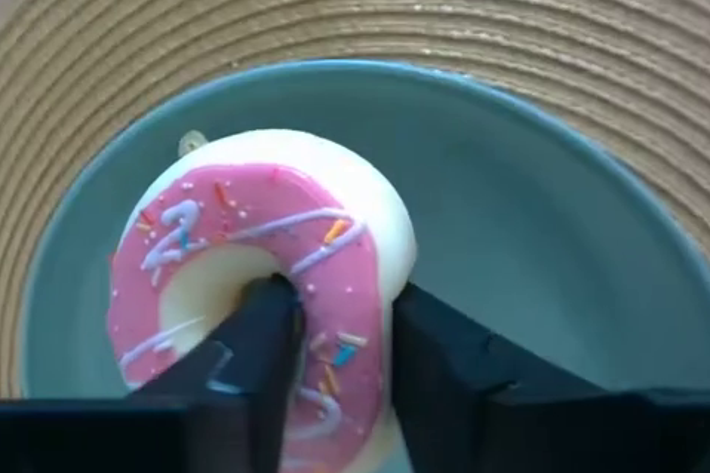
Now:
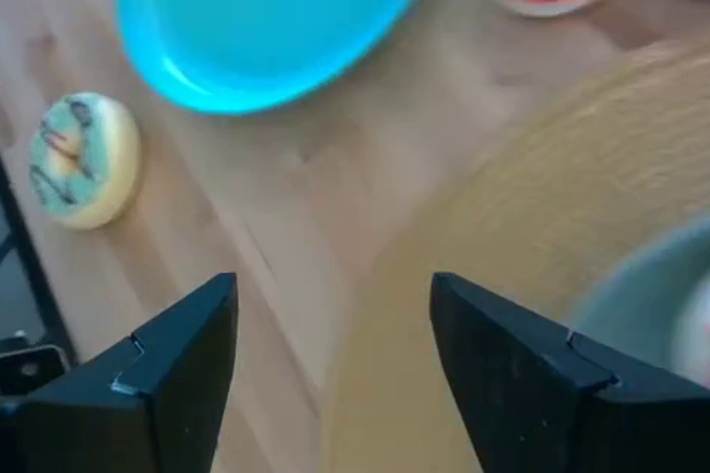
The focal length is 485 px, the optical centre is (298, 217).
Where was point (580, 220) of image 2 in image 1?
[100, 111]
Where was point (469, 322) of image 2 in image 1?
on the gripper
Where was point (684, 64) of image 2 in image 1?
out of view
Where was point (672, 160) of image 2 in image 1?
[178, 37]
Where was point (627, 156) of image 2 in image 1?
[137, 31]
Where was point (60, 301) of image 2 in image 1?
out of view
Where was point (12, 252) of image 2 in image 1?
out of view
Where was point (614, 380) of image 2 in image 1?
on the gripper
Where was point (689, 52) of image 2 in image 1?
out of view
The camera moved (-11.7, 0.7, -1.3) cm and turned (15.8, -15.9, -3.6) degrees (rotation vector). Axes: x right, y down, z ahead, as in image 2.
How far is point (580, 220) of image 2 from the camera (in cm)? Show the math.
In image 1: (100, 111)
Lens distortion: small
Corrected for the turn = (100, 111) rotated by (-15.8, 15.9, 3.6) degrees = (250, 243)
Parallax in x = 250 - 580 = -330 px
Pixels from centre = 250 - 298 = -48 px
Depth = (focal length * move right - pixels from centre * move ahead) / parallax = (485 * (-11.7) - (-48) * (-1.3)) / (-330) = (-5674.5 - 62.4) / (-330) = -5736.9 / (-330) = 17.4 cm
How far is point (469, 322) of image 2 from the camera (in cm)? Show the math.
In image 1: it moves with the camera, so can't triangulate
Estimated depth: about 8.8 cm
